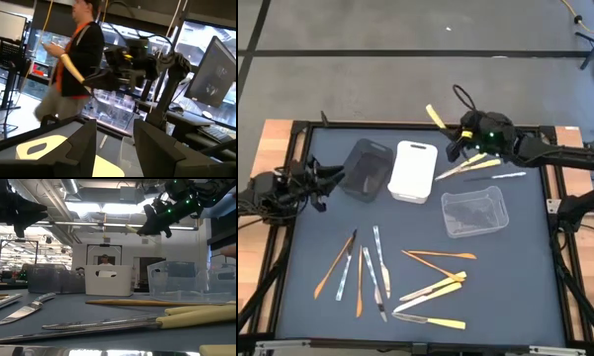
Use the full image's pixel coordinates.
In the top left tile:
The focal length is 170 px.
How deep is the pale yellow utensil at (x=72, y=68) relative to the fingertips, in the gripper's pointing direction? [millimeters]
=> 289 mm more.
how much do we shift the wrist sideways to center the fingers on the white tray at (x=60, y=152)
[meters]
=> Roughly 0.024 m left.
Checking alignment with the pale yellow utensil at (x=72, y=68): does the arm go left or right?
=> Left, as far as I can tell.
